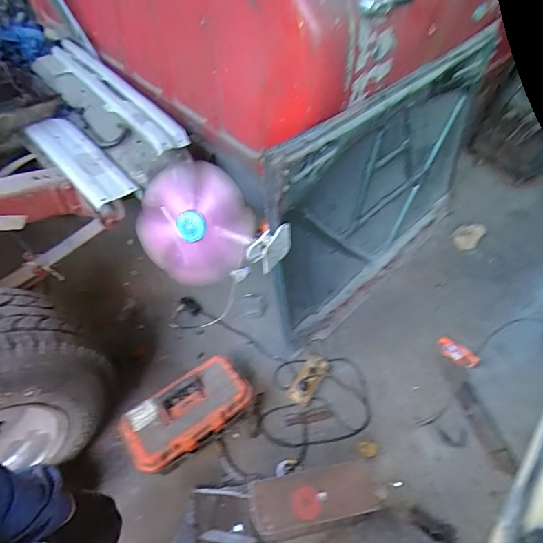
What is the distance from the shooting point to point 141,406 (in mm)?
1225

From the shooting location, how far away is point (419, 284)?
1.834 meters

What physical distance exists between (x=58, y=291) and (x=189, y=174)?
101.6 centimetres

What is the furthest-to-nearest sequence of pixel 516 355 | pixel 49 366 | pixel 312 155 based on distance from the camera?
pixel 516 355 → pixel 312 155 → pixel 49 366

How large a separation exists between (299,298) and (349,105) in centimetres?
68.5

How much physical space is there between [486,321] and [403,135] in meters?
0.910

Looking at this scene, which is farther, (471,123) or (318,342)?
(471,123)

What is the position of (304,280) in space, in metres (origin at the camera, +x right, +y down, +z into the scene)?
(0.125, 0.032, 1.455)

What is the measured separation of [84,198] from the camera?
1187 millimetres

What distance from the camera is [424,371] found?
1535mm

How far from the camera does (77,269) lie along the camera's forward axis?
6.076 ft

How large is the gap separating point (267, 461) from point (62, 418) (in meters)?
0.661

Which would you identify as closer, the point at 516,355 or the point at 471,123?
the point at 516,355

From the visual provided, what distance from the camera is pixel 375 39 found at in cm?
105.1

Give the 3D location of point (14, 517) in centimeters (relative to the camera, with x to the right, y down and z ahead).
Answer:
(-28.6, 27.4, 43.2)

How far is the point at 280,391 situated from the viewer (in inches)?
57.89

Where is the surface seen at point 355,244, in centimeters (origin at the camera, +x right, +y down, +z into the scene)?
(34.3, -10.8, 157.8)

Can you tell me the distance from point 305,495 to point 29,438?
2.629ft

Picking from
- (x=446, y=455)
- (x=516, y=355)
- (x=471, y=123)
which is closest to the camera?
(x=446, y=455)

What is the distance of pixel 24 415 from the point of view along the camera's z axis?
112.2 cm

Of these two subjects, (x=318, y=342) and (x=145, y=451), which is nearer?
(x=145, y=451)

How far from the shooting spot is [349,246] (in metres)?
1.546

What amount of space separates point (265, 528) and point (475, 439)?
32.50 inches
